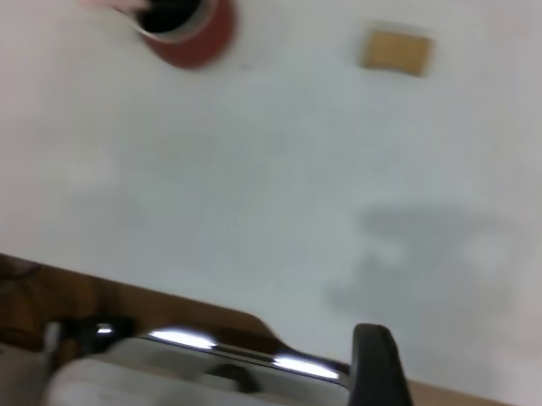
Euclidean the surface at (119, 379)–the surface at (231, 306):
0.12 m.
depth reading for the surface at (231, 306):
0.55 m.
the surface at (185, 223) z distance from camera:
0.56 m.
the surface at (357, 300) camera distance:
0.53 m.
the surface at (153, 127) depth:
0.57 m.
